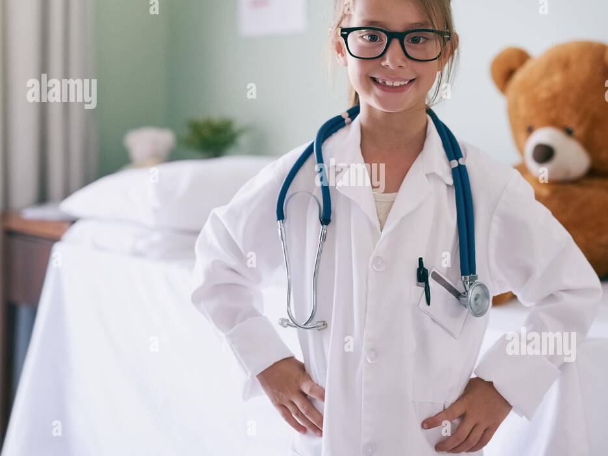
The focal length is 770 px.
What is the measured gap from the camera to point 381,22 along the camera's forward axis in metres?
0.89

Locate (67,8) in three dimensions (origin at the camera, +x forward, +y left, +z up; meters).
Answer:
(2.46, 0.75, 0.70)

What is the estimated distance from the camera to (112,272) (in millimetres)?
1837

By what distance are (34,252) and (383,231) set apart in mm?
1545

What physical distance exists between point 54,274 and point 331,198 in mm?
1277

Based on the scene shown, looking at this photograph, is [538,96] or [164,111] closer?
[538,96]

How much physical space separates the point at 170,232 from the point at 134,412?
16.3 inches

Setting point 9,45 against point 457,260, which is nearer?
point 457,260

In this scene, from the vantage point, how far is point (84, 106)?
254cm

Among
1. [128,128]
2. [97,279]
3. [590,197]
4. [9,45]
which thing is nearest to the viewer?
[590,197]

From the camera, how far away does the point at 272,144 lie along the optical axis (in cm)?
244

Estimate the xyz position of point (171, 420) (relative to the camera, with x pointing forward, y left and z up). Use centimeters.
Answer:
(165, 28, -40)

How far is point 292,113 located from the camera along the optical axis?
2329 mm

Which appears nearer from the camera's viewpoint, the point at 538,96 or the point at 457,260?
the point at 457,260

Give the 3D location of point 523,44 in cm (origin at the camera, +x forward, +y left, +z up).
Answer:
(174, -51, 42)

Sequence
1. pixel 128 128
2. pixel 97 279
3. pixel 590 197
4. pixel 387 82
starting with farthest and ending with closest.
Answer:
pixel 128 128 → pixel 97 279 → pixel 590 197 → pixel 387 82

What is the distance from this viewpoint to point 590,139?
1.51 meters

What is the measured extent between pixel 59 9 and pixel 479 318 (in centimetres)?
191

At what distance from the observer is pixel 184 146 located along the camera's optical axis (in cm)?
278

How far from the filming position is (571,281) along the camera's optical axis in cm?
92

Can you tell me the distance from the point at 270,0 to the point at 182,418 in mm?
1332

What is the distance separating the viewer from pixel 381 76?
899mm

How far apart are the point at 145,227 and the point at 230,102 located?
2.77 feet
